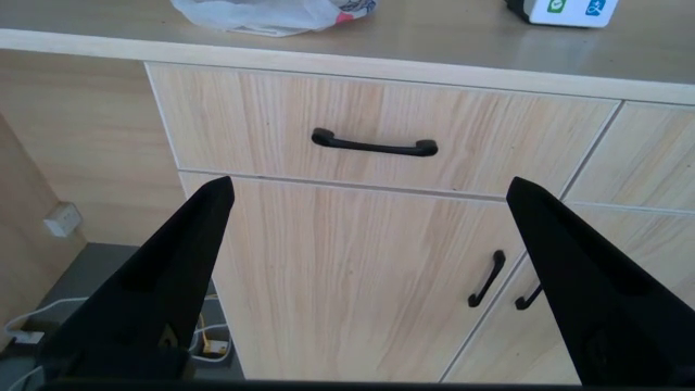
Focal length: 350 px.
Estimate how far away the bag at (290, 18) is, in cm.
33.6
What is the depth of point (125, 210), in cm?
114.5
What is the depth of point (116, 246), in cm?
133.0
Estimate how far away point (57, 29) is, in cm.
32.4
